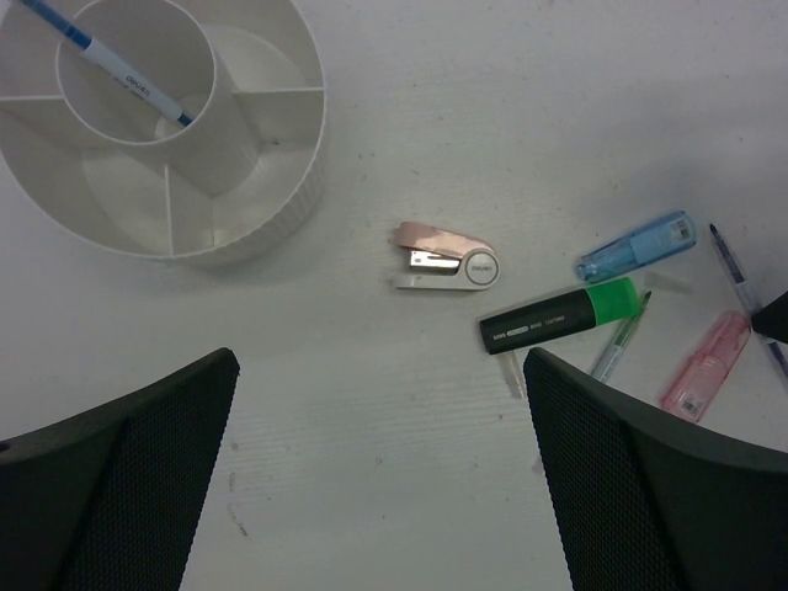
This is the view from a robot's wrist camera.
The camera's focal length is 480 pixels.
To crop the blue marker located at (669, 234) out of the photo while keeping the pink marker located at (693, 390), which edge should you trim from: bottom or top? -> top
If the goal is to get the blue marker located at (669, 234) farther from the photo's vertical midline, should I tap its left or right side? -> left
